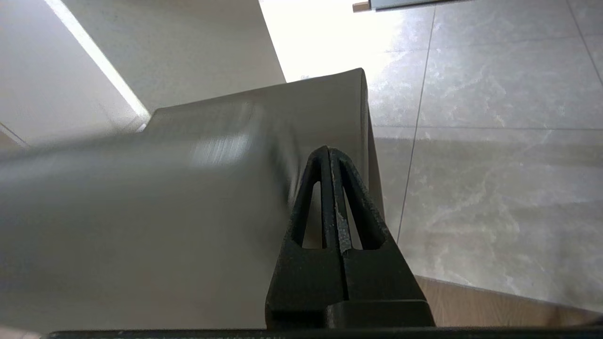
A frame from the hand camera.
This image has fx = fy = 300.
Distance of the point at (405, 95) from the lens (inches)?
About 51.9 inches from the camera.
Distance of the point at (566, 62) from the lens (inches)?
About 47.2 inches from the camera.
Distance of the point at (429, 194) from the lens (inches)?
About 38.0 inches from the camera.
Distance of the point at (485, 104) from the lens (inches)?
About 45.8 inches from the camera.
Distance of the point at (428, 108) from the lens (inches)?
About 48.4 inches from the camera.
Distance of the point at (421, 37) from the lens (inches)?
About 63.1 inches from the camera.
